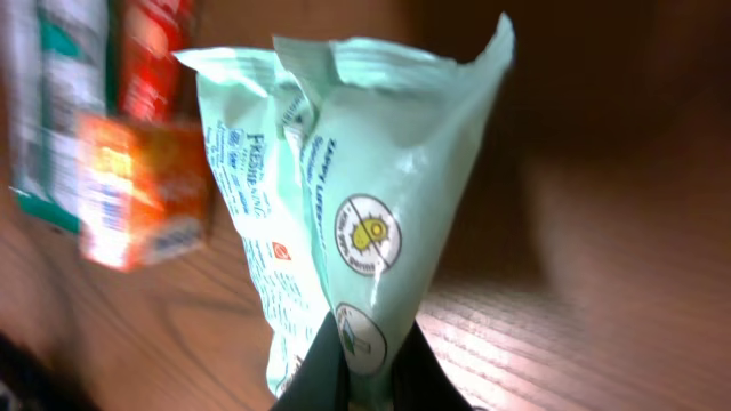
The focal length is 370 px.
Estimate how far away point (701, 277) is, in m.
0.113
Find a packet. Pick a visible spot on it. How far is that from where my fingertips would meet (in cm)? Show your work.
Where the fingertips would meet: pixel (361, 339), depth: about 9.5 cm
Packet: pixel (145, 187), depth: about 17.6 cm
Forward = object depth - fingertip depth = 17.6 - 9.5 = 8.1 cm
Right of the fingertips: about -10.3 cm
Down from the fingertips: about -4.3 cm
Total distance = sqrt(forward^2 + right^2 + down^2) = sqrt(8.1^2 + (-10.3)^2 + (-4.3)^2) = 13.8 cm
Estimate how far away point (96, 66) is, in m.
0.223
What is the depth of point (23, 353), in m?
0.410
